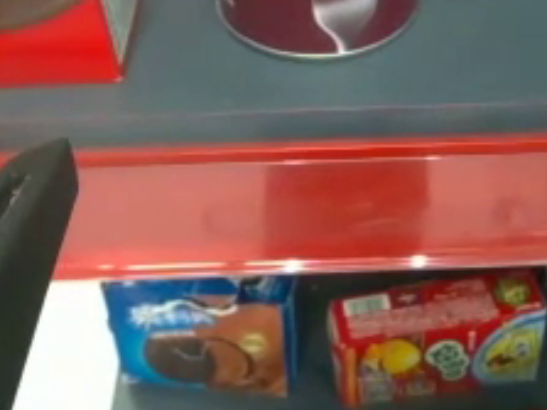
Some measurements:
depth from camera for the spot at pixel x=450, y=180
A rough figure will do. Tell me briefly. It's 21cm away.
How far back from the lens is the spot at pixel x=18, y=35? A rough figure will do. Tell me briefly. Depth: 21cm.
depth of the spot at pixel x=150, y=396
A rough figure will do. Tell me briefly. I'd estimate 55cm.
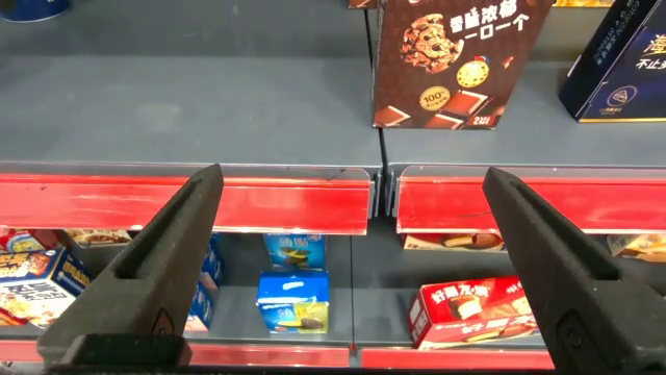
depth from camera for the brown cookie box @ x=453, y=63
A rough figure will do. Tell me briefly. It's 20cm away.
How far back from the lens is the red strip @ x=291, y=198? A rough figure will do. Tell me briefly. Depth: 23cm.
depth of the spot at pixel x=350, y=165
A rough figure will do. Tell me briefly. I'd estimate 22cm.
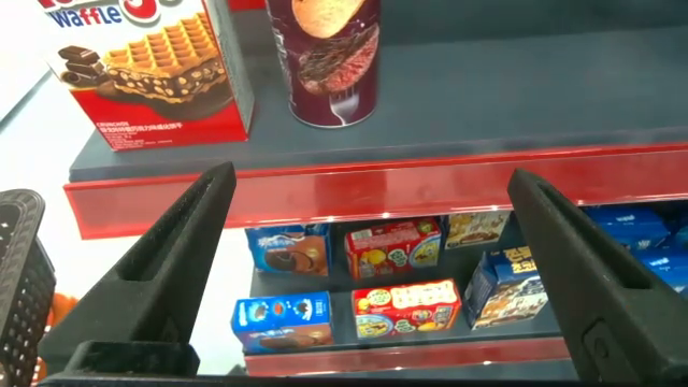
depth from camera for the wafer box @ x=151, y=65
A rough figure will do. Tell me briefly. It's 18cm away.
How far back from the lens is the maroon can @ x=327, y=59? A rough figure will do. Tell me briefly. Depth: 19cm.
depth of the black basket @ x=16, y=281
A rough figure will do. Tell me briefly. I'd estimate 24cm.
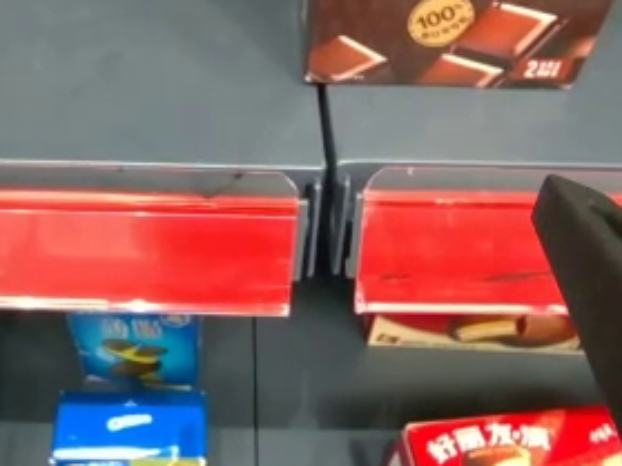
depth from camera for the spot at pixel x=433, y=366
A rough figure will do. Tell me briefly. It's 64cm away.
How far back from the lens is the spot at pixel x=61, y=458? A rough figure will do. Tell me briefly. Depth: 48cm.
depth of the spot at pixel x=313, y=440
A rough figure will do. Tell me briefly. I'd estimate 59cm.
